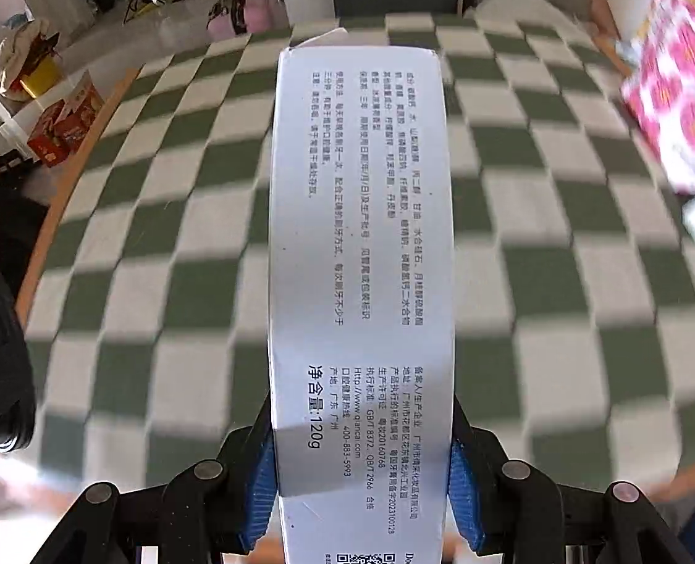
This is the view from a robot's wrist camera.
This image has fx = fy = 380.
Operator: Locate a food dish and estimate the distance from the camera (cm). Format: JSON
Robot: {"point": null, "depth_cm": null}
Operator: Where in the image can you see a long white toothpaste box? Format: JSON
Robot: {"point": [361, 276]}
